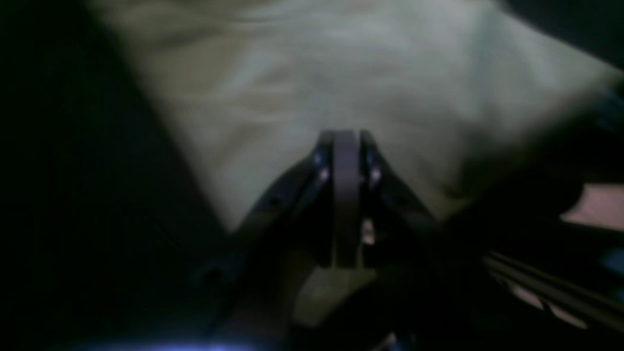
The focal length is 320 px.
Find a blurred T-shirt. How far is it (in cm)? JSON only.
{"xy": [343, 56], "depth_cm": 18.4}
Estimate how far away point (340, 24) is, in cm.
18.4
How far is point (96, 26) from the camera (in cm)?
17.6
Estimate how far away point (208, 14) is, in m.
0.18
